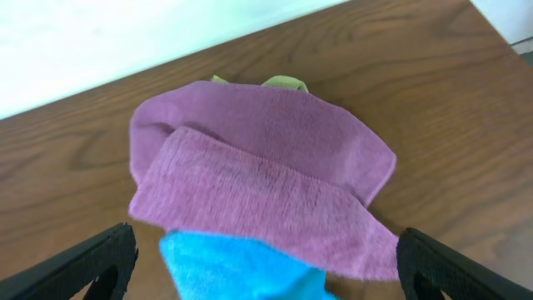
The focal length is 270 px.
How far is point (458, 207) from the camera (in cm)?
27.4
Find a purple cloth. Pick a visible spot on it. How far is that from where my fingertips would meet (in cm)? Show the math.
Where the fingertips would meet: at (263, 248), depth: about 9.5 cm
Purple cloth: at (261, 166), depth: about 22.1 cm
Forward = object depth - fingertip depth = 22.1 - 9.5 = 12.6 cm
Right of the fingertips: about -0.2 cm
Down from the fingertips: about -2.1 cm
Distance = sqrt(forward^2 + right^2 + down^2) = sqrt(12.6^2 + (-0.2)^2 + (-2.1)^2) = 12.8 cm
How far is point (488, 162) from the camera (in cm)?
28.8
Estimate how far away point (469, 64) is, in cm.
32.9
